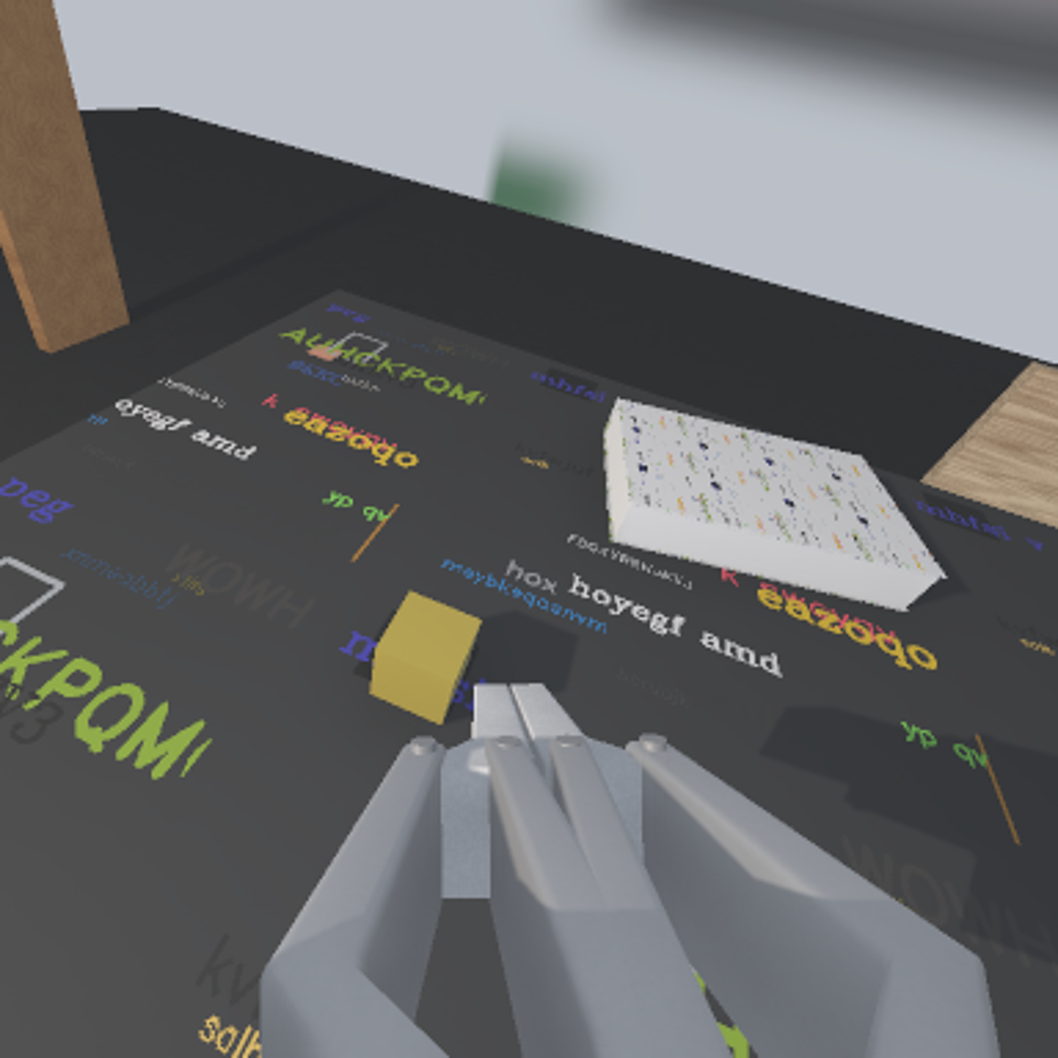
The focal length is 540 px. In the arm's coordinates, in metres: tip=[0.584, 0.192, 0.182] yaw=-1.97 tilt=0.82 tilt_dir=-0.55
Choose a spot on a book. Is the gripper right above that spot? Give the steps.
Book: pixel (759, 508)
Going straight down, the gripper lands at: (451, 845)
Offset right in the image ≈ 0.198 m
Offset up in the image ≈ 0.197 m
Image right, in the arm's axes = (cos(yaw), sin(yaw)) = (cos(-1.97), sin(-1.97)) = (-0.389, -0.921)
Image up, in the arm's axes = (-sin(yaw), cos(yaw)) = (0.921, -0.389)
Move = offset right × image right + offset up × image up = 0.198 × (-0.389, -0.921) + 0.197 × (0.921, -0.389) = (0.104, -0.259) m
Goal = tip + move = (0.584, 0.192) + (0.104, -0.259) = (0.688, -0.067) m
Length of the move = √(0.104² + (-0.259)²) = 0.279 m
Lined up (within 0.02 m)? 0.279 ≥ 0.02, so no
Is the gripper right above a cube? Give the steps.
Cube: pixel (422, 657)
Going straight down, the gripper lands at: (451, 845)
Offset right in the image ≈ -0.018 m
Offset up in the image ≈ 0.060 m
Image right, in the arm's axes = (cos(yaw), sin(yaw)) = (cos(-1.97), sin(-1.97)) = (-0.389, -0.921)
Image up, in the arm's axes = (-sin(yaw), cos(yaw)) = (0.921, -0.389)
Move = offset right × image right + offset up × image up = -0.018 × (-0.389, -0.921) + 0.060 × (0.921, -0.389) = (0.062, -0.007) m
Goal = tip + move = (0.584, 0.192) + (0.062, -0.007) = (0.646, 0.185) m
Length of the move = √(0.062² + (-0.007)²) = 0.062 m
Lined up (within 0.02 m)? 0.062 ≥ 0.02, so no
